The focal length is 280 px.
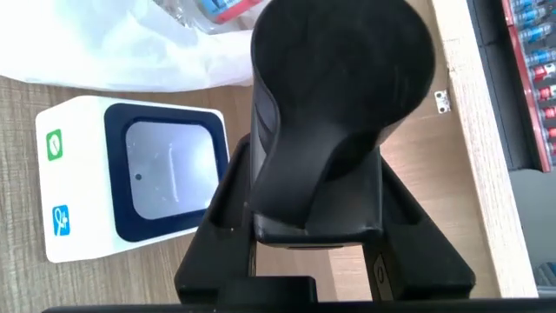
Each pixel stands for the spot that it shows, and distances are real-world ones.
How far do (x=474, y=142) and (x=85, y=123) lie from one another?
0.30 meters

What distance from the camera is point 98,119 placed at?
0.16 meters

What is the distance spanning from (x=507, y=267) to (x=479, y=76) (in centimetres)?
17.1

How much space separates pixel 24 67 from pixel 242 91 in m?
0.25

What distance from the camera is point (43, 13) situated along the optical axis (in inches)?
5.22

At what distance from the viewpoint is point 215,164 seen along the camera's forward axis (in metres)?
0.22

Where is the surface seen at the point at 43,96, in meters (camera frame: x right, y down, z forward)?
(-0.158, -0.039, 0.190)

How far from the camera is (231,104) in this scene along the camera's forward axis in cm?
35.8

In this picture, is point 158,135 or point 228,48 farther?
point 228,48

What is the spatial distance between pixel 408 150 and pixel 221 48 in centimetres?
32.0

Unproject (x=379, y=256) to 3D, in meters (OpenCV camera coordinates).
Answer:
(0.030, 0.030, 0.082)

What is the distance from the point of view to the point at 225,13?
0.28 metres

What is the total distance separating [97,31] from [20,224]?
0.409 feet

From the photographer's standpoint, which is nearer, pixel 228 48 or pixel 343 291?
pixel 228 48

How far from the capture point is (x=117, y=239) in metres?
0.16

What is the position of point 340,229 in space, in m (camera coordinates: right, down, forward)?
(0.016, 0.019, 0.073)

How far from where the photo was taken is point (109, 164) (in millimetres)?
161

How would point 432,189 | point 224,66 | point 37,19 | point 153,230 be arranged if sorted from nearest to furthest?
1. point 37,19
2. point 153,230
3. point 224,66
4. point 432,189

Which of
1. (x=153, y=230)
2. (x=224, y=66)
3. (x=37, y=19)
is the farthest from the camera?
(x=224, y=66)

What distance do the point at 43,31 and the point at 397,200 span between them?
172 mm

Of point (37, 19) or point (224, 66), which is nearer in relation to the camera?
point (37, 19)

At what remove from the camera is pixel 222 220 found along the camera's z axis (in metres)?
0.09

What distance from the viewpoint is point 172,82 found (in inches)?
7.74
